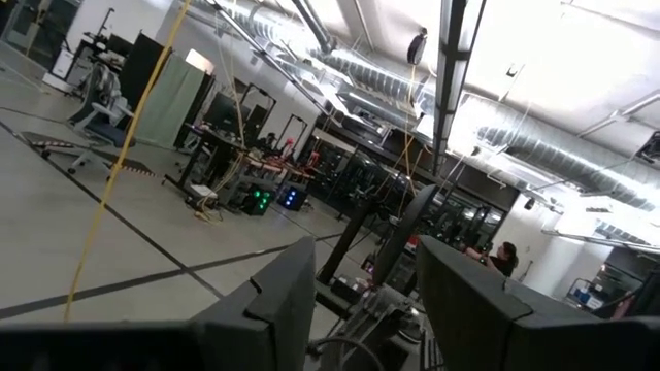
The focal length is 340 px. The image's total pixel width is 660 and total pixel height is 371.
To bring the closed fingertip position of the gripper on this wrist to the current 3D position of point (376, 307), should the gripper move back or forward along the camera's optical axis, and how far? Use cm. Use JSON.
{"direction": "forward", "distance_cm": 44.6}

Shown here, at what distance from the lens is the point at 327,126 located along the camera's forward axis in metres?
5.77

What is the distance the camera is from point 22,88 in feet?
16.11

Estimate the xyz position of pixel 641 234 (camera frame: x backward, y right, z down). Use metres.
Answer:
(-4.285, 4.014, 0.589)

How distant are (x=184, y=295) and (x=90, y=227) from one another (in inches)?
38.86

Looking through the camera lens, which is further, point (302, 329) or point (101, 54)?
point (101, 54)

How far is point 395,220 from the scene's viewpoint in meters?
1.43

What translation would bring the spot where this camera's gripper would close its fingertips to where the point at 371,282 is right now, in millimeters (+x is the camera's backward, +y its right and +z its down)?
(-1182, 141, 344)

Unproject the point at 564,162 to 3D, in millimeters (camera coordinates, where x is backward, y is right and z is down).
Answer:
(-4023, 2823, -326)

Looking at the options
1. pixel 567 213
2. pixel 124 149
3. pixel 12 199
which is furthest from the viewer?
pixel 567 213

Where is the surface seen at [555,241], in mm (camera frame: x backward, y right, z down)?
(-4882, 3288, 777)

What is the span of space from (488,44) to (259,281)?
3724 mm

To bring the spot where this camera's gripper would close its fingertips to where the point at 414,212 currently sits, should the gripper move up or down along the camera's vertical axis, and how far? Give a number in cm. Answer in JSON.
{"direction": "down", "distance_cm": 6.8}

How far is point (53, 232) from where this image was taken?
236.3 cm

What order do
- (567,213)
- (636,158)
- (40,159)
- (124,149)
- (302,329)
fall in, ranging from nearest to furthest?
(302,329), (124,149), (40,159), (636,158), (567,213)

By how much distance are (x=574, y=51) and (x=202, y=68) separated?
16.989 ft

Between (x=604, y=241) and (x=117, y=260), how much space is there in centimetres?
590.4

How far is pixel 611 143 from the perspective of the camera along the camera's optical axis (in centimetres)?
376.0

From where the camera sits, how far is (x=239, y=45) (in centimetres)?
554.7

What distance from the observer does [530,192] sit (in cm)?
504.5

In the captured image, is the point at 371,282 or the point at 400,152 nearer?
the point at 371,282

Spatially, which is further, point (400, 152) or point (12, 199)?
point (400, 152)

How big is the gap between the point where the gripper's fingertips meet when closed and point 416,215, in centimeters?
112.0

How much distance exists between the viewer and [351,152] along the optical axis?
224.33 inches

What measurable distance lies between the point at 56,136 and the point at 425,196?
4517 millimetres

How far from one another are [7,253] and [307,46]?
4224 mm

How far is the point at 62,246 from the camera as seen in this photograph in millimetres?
2276
